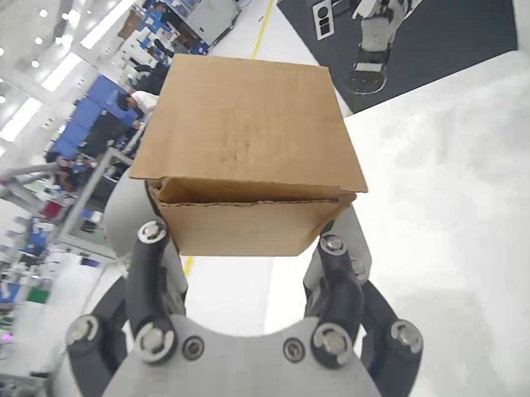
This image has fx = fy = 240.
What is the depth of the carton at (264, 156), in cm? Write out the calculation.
True size: about 8.0 cm
Edge pixels: (137, 154), (358, 159)
Size in pixels = sqrt((358 - 137)^2 + (159 - 154)^2) = 221 px
Depth = focal length * true size / size in pixels = 240 * 8.0 / 221 = 8.7 cm
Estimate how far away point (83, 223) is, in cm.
268.4
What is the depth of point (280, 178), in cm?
8.0
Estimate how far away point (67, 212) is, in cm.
263.1
